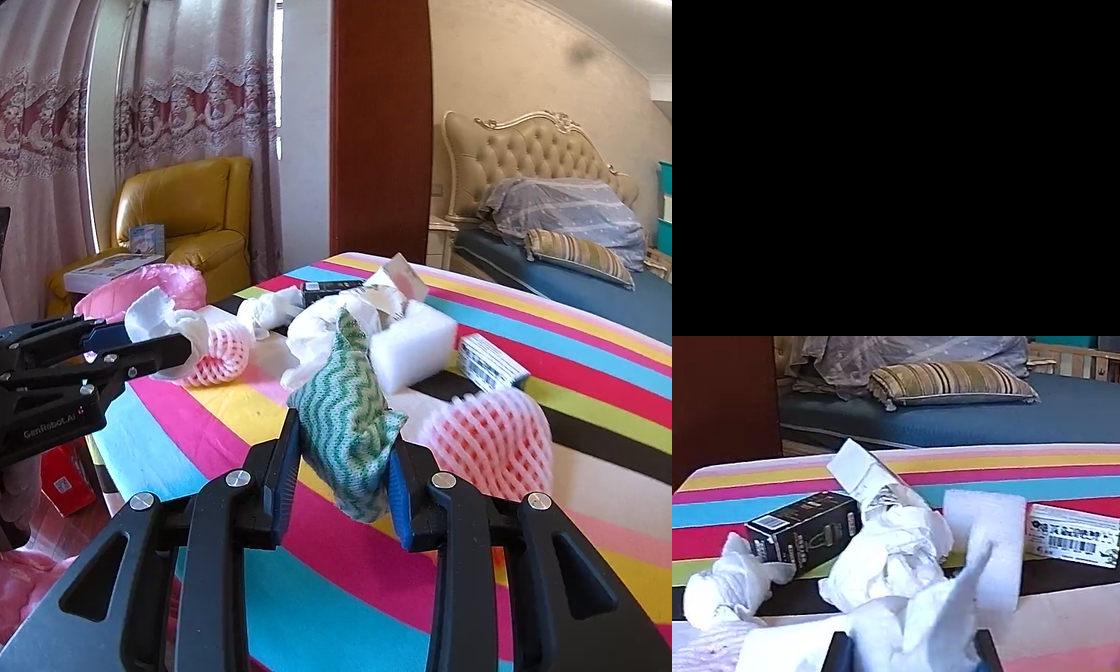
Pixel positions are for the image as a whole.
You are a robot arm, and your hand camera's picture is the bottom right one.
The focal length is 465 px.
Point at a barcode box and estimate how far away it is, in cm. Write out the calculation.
Location: (1074, 534)
Edge pixels: (1069, 561), (1076, 511)
Span in the image = √((1076 - 1069)² + (561 - 511)²) = 50 px
Actual span ≈ 3.9 cm
Depth = focal length · actual span / span in the image = 465 · 3.9 / 50 = 36.3 cm
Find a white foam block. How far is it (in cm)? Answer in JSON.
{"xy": [988, 527], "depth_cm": 29.0}
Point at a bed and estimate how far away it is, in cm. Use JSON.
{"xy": [1063, 415], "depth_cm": 144.1}
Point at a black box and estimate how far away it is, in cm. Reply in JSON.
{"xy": [804, 531], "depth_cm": 33.1}
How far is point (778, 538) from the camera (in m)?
0.314
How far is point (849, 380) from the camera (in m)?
1.724
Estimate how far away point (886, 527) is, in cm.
26.8
